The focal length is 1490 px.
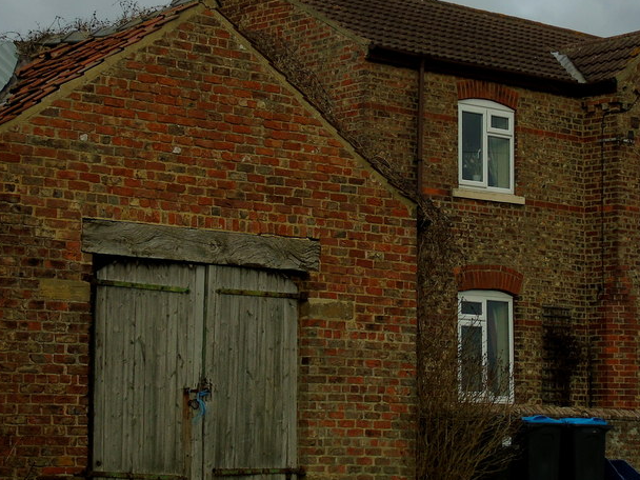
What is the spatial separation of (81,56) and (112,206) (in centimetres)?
215

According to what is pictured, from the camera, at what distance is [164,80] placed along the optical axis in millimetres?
14660

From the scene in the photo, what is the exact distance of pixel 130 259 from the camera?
14.4m

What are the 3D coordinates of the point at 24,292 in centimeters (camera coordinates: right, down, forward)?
(-269, 47, 1366)

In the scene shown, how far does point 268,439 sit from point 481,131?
10936mm

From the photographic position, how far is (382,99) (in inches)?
932

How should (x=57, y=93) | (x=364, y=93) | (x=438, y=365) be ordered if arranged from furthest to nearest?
(x=364, y=93) > (x=438, y=365) > (x=57, y=93)

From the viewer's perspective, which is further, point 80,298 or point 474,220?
point 474,220

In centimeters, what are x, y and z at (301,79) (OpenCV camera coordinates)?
(-23, -203, 1881)

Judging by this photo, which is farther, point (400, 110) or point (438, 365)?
point (400, 110)

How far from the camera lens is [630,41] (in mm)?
26887

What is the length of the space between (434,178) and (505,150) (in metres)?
1.90

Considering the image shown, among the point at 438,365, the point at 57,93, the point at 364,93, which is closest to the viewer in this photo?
the point at 57,93

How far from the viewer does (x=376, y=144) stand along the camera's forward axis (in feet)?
76.7

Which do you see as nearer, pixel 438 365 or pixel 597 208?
pixel 438 365

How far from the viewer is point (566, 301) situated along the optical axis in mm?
25786

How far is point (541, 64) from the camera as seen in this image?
2616 cm

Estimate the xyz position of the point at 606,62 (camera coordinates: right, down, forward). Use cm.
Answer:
(513, -317, 2647)

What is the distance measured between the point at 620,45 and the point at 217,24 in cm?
1350

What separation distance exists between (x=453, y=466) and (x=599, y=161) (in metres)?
10.9

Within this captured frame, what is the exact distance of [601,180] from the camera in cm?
2605

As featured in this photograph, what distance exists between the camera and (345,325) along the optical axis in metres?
15.7

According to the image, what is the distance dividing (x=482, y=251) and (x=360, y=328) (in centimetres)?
914
